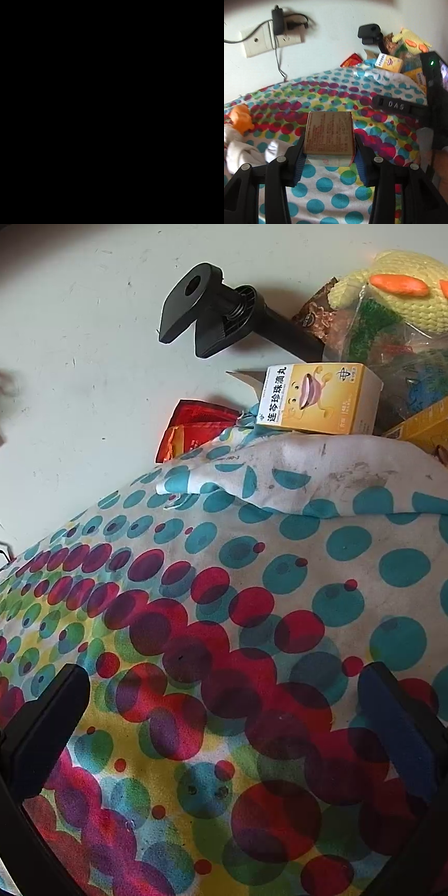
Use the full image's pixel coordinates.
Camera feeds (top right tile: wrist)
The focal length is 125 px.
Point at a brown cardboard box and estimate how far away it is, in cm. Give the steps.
Location: (330, 133)
Endpoints: (305, 139), (354, 139)
Apparent size = 354 − 305 = 49 px
Physical size ≈ 4.1 cm
Distance from the camera = focal length × physical size / apparent size = 125 × 4.1 / 49 = 10.5 cm
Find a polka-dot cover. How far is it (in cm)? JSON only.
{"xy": [332, 185], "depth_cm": 15.6}
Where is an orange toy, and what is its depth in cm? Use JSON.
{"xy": [241, 118], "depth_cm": 21.4}
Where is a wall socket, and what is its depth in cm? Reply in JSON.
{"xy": [271, 41], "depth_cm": 29.8}
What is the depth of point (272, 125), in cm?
25.2
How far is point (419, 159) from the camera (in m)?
0.14
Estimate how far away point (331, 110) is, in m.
0.28
